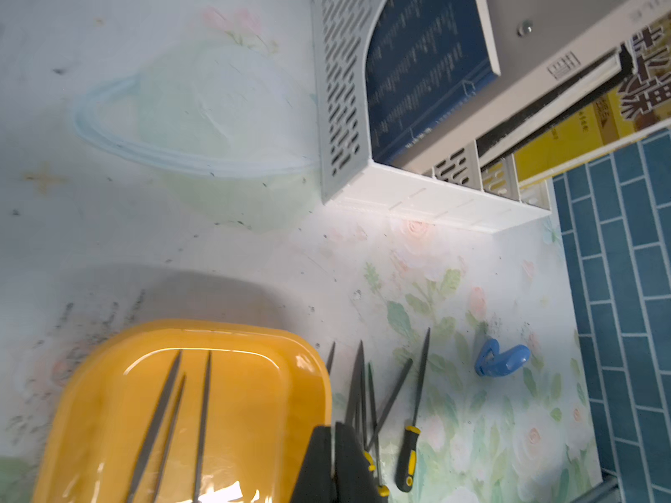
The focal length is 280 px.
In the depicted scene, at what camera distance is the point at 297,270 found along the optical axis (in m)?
0.297

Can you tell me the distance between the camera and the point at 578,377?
56.1 cm

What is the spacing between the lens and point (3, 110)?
211 mm

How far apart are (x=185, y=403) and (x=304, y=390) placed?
0.097 m

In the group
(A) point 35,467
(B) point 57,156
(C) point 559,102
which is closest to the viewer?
(A) point 35,467

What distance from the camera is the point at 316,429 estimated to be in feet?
0.281

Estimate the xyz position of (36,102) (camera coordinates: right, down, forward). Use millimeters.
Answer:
(-230, -107, 222)

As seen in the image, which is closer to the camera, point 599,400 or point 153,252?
point 153,252

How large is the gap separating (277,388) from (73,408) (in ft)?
0.487

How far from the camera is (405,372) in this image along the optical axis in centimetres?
33.7

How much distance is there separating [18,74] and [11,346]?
0.625 ft

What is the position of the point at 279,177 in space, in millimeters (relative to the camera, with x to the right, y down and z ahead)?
(-62, -74, 311)

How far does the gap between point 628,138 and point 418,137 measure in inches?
11.41

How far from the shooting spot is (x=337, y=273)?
32.2 cm

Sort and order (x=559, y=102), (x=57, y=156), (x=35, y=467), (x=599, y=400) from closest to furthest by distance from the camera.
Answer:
(x=35, y=467), (x=57, y=156), (x=559, y=102), (x=599, y=400)

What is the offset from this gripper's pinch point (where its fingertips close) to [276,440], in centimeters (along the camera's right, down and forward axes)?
(-5.3, 10.6, 15.6)

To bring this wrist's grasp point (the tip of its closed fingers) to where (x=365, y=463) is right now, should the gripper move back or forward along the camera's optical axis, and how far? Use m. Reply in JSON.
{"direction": "back", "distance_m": 0.023}

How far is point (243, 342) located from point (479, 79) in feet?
0.843

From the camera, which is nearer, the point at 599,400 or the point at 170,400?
the point at 170,400

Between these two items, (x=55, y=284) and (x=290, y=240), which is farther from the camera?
(x=290, y=240)

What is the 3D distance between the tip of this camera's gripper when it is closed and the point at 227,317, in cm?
18.8

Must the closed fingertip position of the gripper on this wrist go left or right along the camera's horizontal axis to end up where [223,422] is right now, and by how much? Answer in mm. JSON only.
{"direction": "left", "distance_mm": 95}

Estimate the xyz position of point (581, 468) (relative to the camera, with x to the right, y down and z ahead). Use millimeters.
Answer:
(453, 373, 500)

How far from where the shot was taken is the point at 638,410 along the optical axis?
0.540 metres

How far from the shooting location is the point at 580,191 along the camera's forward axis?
0.675 metres

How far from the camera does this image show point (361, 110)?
27.6 cm

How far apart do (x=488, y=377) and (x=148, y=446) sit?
0.430 metres
